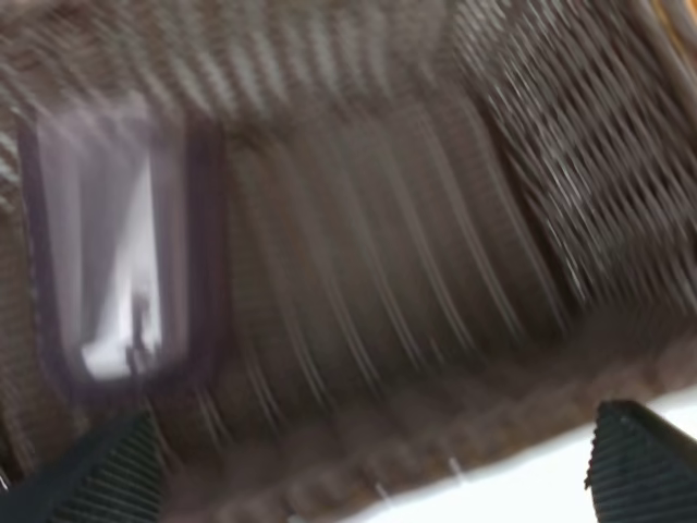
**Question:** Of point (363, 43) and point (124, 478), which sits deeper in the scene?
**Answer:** Between point (363, 43) and point (124, 478), the more distant from the lens is point (363, 43).

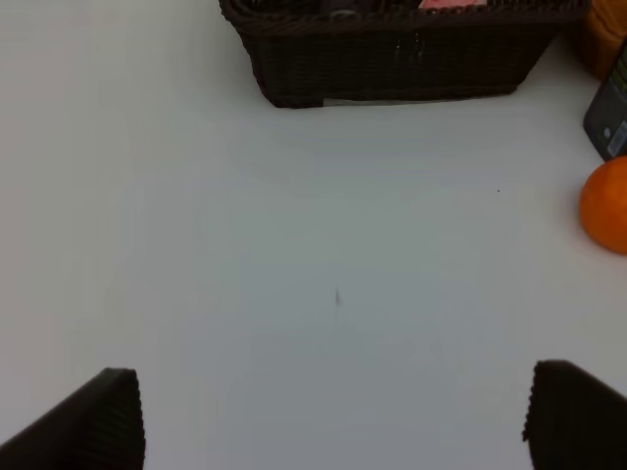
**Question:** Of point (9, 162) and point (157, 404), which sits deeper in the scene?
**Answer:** Between point (9, 162) and point (157, 404), the more distant from the lens is point (9, 162).

